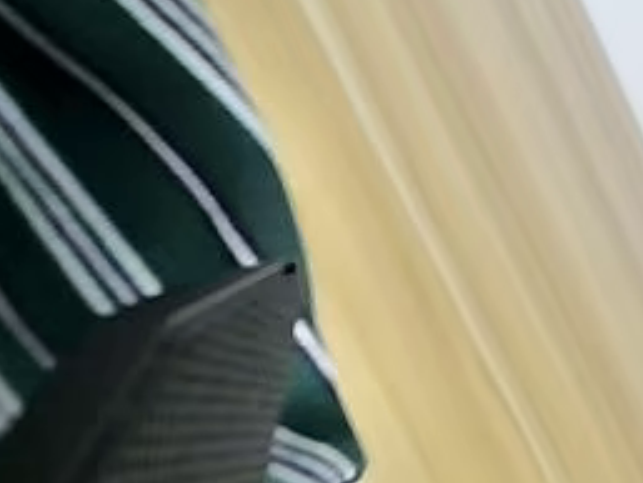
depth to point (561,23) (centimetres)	48
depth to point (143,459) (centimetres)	7
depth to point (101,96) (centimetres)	17
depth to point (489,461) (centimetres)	27
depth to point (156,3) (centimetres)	18
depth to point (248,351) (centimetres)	9
